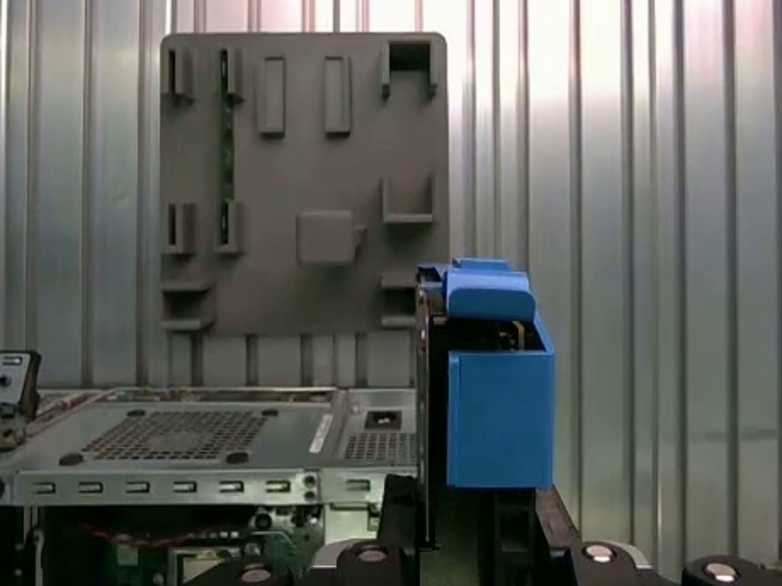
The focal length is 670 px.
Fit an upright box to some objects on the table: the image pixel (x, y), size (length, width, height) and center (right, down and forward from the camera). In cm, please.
1. gray plastic tray: [305, 177], [21.3, 20.1, 14.5], [-6.0, -7.3, 41.9] cm

